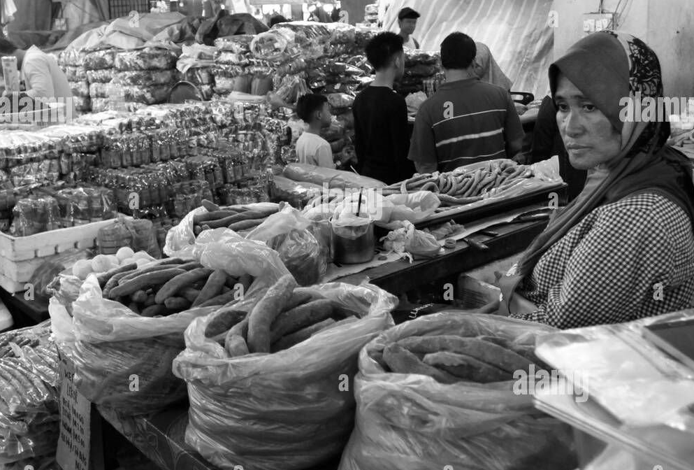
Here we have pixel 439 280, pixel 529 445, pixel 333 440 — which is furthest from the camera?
pixel 439 280

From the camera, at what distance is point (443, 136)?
17.2 feet

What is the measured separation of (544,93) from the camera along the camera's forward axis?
11.0m

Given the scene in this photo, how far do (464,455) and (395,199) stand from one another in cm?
239

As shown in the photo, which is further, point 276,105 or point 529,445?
point 276,105

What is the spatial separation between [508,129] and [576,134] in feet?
10.2

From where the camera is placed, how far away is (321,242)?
3158mm

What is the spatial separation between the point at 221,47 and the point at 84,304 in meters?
7.02

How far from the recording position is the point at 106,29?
1070 centimetres

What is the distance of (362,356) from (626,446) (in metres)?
0.72

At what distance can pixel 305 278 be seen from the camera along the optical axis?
291cm

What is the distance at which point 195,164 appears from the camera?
5422 millimetres

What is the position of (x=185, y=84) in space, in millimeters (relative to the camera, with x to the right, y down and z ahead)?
(-1844, -1720, 8782)

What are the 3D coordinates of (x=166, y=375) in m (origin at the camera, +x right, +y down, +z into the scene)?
(-0.51, 0.40, 2.18)

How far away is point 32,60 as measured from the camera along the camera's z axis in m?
7.72

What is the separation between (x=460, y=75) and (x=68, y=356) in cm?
347

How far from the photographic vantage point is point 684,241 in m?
2.16

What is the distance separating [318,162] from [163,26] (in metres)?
5.70

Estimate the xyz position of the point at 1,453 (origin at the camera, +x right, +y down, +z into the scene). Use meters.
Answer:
(-1.30, 0.82, 2.90)

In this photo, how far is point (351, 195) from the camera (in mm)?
3547

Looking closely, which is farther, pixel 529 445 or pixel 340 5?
pixel 340 5

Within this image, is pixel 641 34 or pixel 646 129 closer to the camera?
pixel 646 129

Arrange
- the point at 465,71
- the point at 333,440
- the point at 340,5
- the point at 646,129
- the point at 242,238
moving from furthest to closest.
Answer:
the point at 340,5, the point at 465,71, the point at 242,238, the point at 646,129, the point at 333,440
